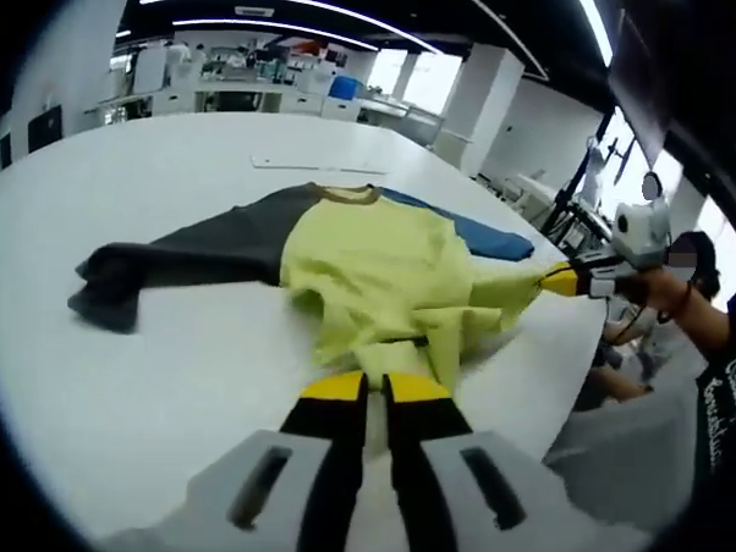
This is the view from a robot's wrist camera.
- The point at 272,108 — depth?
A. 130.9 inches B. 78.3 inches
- B.
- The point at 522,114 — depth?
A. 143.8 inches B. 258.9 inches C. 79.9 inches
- A.
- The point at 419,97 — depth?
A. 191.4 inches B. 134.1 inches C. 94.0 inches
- A.
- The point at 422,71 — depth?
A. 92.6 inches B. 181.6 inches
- B.
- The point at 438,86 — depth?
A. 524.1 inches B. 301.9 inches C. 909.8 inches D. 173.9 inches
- D.
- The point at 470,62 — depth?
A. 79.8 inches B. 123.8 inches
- B.
